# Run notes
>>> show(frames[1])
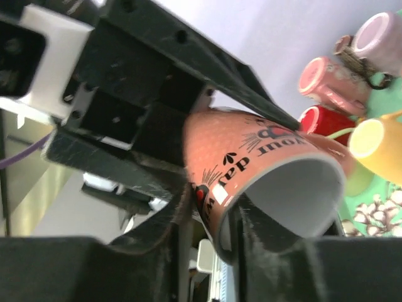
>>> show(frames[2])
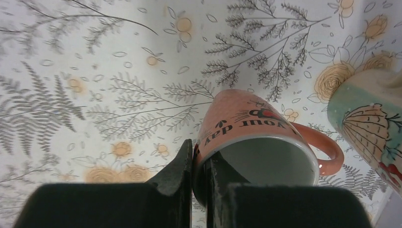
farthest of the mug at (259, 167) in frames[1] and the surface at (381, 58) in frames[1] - the surface at (381, 58) in frames[1]
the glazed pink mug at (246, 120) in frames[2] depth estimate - 116 mm
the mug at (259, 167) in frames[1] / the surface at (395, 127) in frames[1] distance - 319 mm
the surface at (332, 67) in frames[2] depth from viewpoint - 205 mm
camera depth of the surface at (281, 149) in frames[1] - 114 mm
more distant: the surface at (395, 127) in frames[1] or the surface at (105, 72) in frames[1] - the surface at (395, 127) in frames[1]
